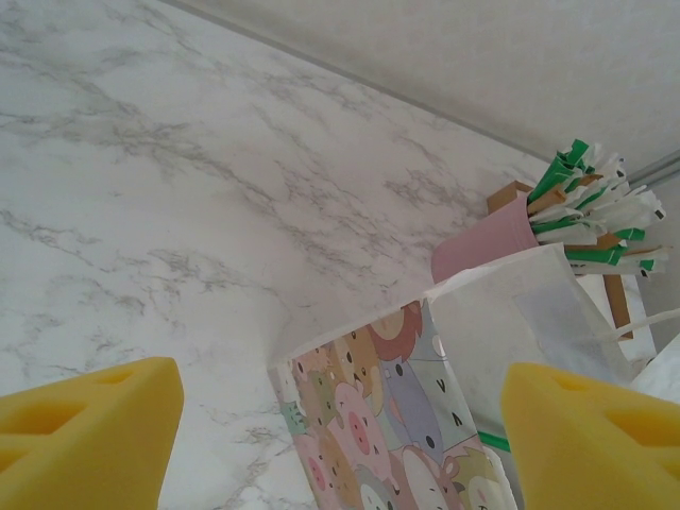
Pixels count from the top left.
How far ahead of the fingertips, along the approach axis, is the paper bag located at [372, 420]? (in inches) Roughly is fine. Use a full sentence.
For the fingertips to be even with the paper bag located at [372, 420], the arm must advance 4in.

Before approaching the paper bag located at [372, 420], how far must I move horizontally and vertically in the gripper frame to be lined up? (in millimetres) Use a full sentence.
In the gripper frame, pointing the fingers straight at the paper bag located at [372, 420] calls for a shift of 17mm right and 131mm down.

